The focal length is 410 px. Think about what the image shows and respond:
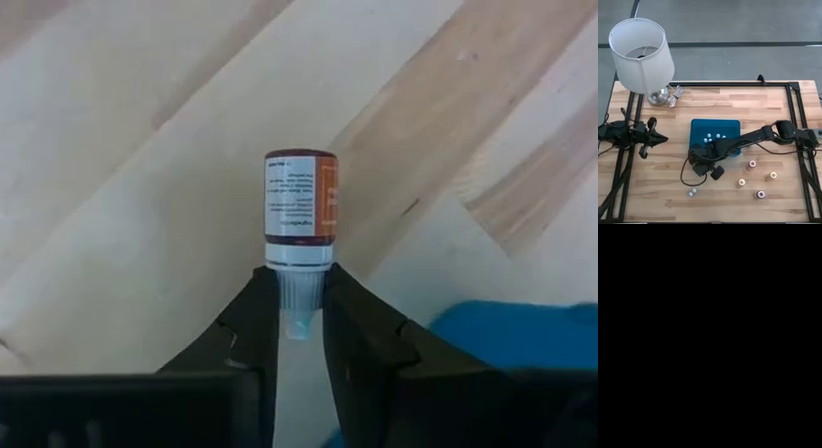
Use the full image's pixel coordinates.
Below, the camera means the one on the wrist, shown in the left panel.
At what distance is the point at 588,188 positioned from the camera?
17.5cm

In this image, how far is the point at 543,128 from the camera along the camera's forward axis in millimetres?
169

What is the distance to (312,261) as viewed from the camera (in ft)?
0.319

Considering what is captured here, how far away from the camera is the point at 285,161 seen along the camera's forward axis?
0.095m

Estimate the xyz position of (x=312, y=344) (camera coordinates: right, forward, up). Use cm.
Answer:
(0.5, 14.3, -4.2)

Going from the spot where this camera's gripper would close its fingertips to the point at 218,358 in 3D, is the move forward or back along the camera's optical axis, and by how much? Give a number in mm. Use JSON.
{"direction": "back", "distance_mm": 49}

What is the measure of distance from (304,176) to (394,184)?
65 mm

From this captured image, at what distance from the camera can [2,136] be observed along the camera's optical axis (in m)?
0.115

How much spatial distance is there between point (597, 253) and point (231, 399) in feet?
0.630

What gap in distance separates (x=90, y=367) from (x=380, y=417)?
98mm

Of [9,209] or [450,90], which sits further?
[450,90]

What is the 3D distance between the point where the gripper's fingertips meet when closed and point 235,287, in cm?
3.4

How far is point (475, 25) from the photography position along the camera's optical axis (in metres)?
0.159

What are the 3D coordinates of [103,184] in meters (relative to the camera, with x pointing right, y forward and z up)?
(-0.061, 0.123, 0.012)

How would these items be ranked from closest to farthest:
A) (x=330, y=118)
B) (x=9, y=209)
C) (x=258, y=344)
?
(x=258, y=344) < (x=9, y=209) < (x=330, y=118)

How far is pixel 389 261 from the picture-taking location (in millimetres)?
151

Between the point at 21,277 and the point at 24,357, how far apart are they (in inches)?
0.97

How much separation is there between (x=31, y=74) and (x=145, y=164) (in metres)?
0.043

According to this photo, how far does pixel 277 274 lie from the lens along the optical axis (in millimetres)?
101

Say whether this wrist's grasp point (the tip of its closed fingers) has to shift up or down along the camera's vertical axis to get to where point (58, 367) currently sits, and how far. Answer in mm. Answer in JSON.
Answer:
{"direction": "down", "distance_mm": 27}

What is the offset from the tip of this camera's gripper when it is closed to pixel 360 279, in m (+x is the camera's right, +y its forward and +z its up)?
(0.020, 0.038, -0.002)

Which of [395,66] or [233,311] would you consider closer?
[233,311]

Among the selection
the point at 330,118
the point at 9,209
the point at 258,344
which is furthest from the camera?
the point at 330,118

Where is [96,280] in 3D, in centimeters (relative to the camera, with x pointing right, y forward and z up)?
(-6.4, 12.3, -1.8)

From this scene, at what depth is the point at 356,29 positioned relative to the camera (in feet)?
0.478

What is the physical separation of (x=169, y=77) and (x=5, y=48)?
0.048 m
